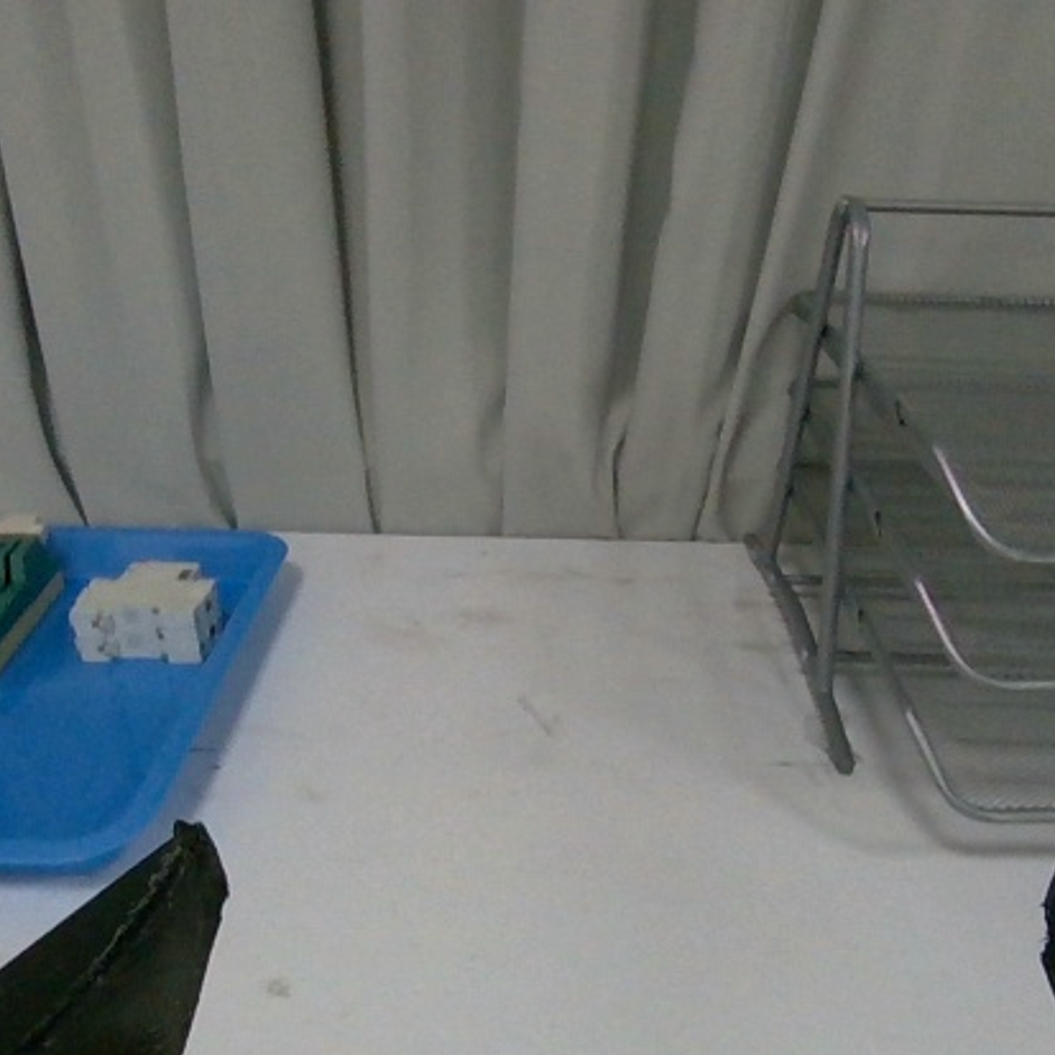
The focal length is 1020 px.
How wide is the white blocky component near (154, 611) from the gripper's point of view, in inches?
3.3 inches
Need the closer of the rack and the white blocky component near (154, 611) to the camera.
the rack
